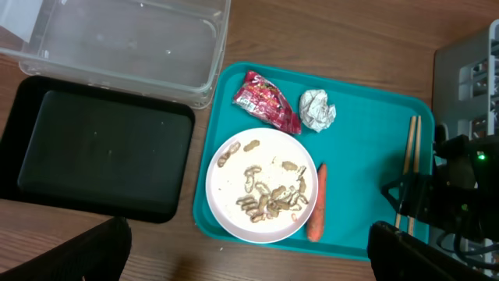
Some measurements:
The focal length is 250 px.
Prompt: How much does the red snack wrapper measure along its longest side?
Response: 11.7 centimeters

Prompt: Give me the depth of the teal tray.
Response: 46.4 centimeters

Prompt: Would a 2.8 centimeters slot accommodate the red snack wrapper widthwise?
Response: no

